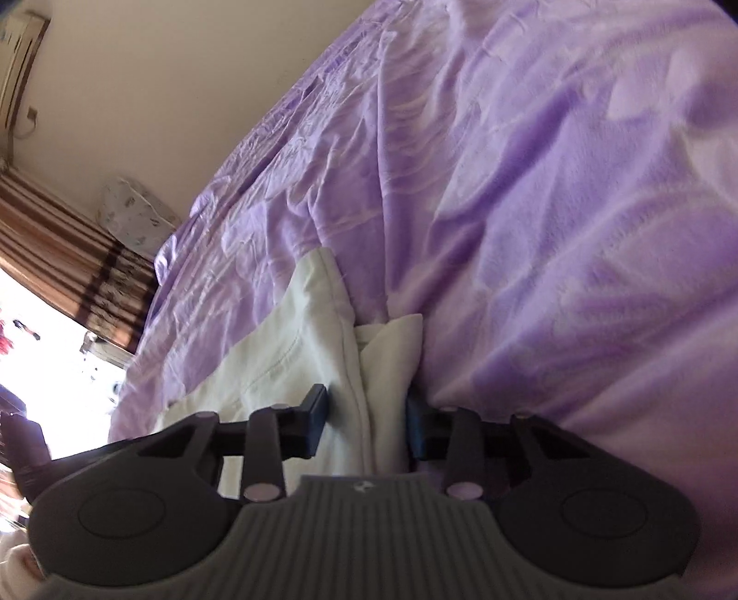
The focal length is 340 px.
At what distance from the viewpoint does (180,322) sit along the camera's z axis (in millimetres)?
467

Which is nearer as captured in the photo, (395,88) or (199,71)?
(395,88)

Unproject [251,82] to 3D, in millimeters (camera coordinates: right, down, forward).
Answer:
(-575, -1142, 1398)

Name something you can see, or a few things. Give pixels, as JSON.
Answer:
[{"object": "window", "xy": [42, 350]}]

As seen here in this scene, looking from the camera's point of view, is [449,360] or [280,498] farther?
[449,360]

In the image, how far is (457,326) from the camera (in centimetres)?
12.8

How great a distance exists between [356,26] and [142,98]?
1392mm

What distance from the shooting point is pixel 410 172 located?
0.701 feet

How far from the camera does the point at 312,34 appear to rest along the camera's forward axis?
1.25 m

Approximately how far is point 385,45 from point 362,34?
29.1cm

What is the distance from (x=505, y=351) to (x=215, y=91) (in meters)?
1.91

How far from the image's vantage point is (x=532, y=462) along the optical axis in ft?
0.20

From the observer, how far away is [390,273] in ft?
0.62

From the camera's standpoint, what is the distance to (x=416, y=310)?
16.0 cm

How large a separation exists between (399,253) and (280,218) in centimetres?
18.3

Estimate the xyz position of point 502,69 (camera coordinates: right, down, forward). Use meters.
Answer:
(0.079, -0.139, 0.152)

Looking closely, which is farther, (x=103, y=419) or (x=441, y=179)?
(x=103, y=419)

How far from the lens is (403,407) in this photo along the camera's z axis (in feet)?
0.38
